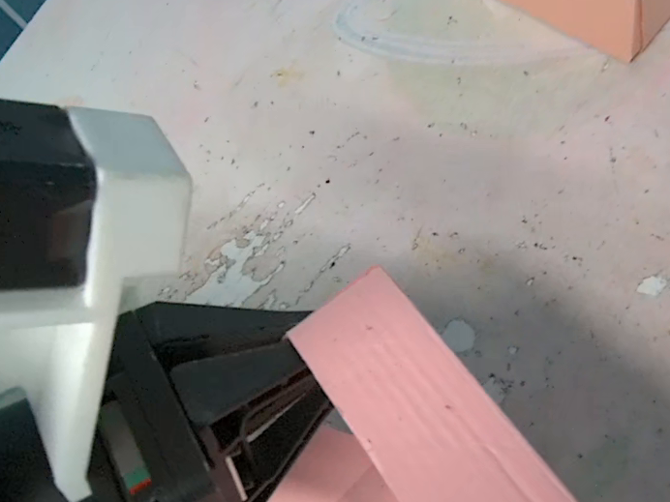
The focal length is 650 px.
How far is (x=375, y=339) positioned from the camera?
21.5 cm

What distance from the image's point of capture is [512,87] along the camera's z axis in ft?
1.281

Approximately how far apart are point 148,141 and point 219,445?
0.087 m

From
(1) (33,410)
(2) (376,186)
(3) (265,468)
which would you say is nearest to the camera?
(1) (33,410)

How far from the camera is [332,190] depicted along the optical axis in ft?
1.363

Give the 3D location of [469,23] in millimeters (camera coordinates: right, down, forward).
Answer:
(90, -137, 431)

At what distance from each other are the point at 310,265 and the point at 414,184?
76 millimetres

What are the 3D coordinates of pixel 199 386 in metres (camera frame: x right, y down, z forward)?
(-0.038, 0.039, 0.207)

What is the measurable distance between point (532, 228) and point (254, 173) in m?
0.192

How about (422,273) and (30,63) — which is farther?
(30,63)

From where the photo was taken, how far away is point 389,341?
0.699ft

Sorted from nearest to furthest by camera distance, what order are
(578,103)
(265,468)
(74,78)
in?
(265,468) → (578,103) → (74,78)

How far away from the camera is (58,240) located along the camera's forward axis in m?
0.159

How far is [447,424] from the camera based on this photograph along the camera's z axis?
0.619 ft

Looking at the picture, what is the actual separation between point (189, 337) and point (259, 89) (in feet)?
0.964

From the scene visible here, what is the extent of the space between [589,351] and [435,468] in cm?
14.8

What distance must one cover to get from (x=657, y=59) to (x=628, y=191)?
8.4 cm

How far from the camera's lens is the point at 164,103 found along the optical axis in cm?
52.5

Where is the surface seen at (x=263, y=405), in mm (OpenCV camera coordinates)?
(-21, 48, 220)

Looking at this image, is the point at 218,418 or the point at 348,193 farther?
the point at 348,193

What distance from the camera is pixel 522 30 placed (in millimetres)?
409

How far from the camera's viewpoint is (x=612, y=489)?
262mm
